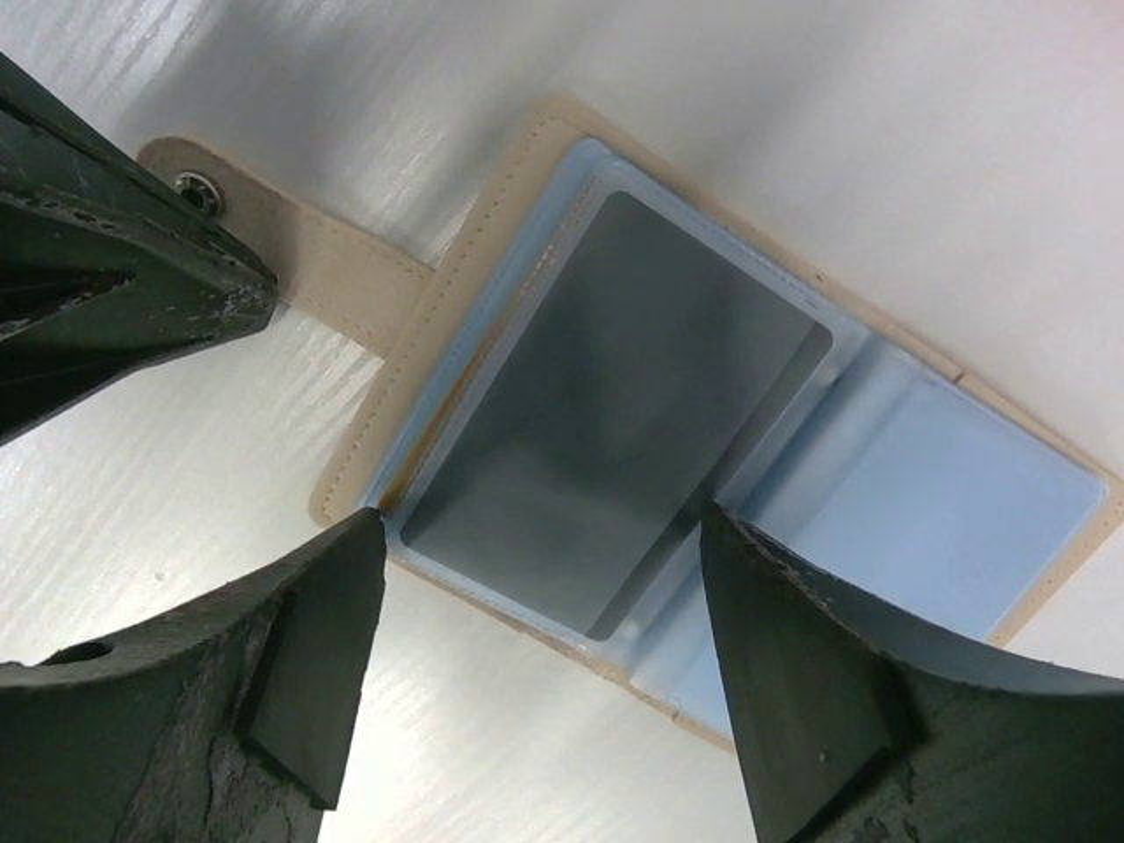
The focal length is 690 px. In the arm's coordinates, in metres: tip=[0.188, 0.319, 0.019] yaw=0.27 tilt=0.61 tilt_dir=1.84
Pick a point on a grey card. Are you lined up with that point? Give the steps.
Grey card: pixel (598, 406)
Spot straight below the gripper: (544, 516)
Error right in the image ≈ 0.011 m
Error up in the image ≈ 0.025 m
Image right, in the arm's axes = (cos(yaw), sin(yaw)) = (cos(0.27), sin(0.27)) = (0.964, 0.267)
Image up, in the arm's axes = (-sin(yaw), cos(yaw)) = (-0.267, 0.964)
Move = error right × image right + error up × image up = 0.011 × (0.964, 0.267) + 0.025 × (-0.267, 0.964) = (0.004, 0.027) m
New position = tip + move = (0.188, 0.319) + (0.004, 0.027) = (0.192, 0.346) m
Length of the move = √(0.004² + 0.027²) = 0.027 m
Lined up (within 0.02 m)? 0.027 ≥ 0.02, so no
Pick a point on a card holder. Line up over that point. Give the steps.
Card holder: pixel (949, 508)
Spot straight below the gripper: (544, 516)
Error right in the image ≈ 0.092 m
Error up in the image ≈ 0.002 m
Image right, in the arm's axes = (cos(yaw), sin(yaw)) = (cos(0.27), sin(0.27)) = (0.964, 0.267)
Image up, in the arm's axes = (-sin(yaw), cos(yaw)) = (-0.267, 0.964)
Move = error right × image right + error up × image up = 0.092 × (0.964, 0.267) + 0.002 × (-0.267, 0.964) = (0.088, 0.026) m
New position = tip + move = (0.188, 0.319) + (0.088, 0.026) = (0.276, 0.345) m
Length of the move = √(0.088² + 0.026²) = 0.092 m
Lined up before the move (within 0.02 m)? 0.092 ≥ 0.02, so no
